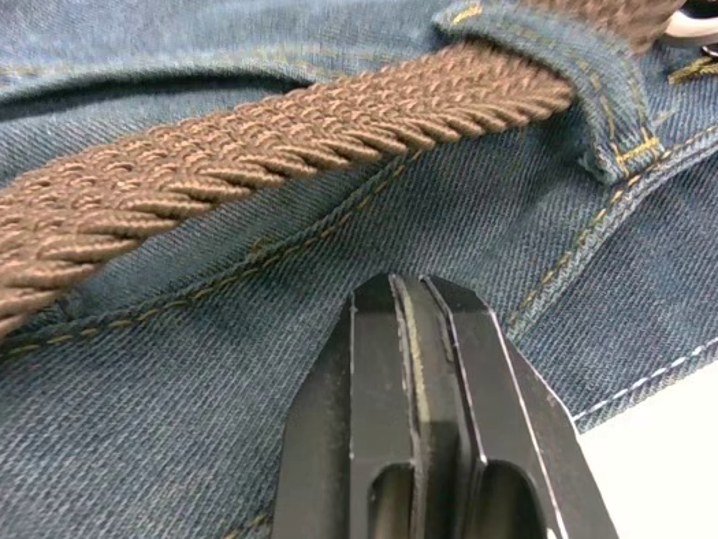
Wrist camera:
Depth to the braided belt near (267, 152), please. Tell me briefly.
About 8.0 cm from the camera.
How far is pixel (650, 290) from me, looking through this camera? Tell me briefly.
It's roughly 9.7 cm from the lens.
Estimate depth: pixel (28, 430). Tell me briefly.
Depth: 7.7 cm.
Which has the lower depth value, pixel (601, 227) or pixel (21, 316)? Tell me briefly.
Looks like pixel (21, 316).
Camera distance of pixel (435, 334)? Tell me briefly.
Roughly 6.8 cm.
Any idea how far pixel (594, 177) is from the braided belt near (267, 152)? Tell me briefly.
I'd say 5.8 cm.
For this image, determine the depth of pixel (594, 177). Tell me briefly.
Looks like 9.6 cm.
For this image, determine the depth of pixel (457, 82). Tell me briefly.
Depth: 9.5 cm.
